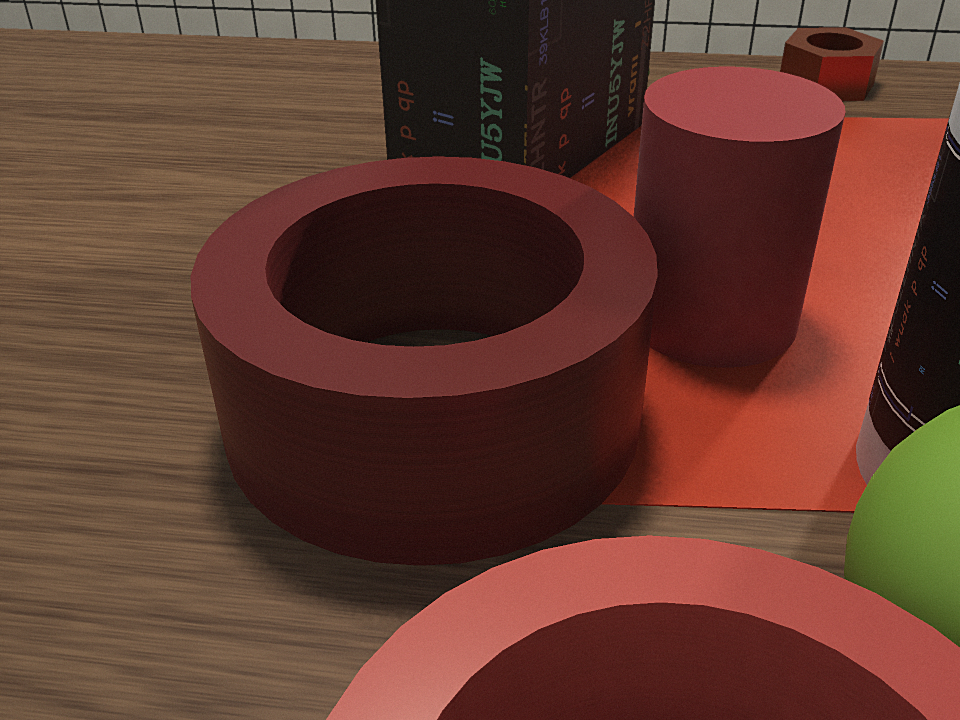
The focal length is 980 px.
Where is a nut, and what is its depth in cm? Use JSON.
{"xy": [832, 65], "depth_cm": 42.5}
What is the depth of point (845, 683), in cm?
14.5
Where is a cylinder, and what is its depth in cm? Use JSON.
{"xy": [733, 207], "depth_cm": 24.8}
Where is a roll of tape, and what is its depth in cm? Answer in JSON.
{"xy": [427, 413], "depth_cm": 19.4}
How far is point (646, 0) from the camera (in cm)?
37.8
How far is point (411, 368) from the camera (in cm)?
19.9
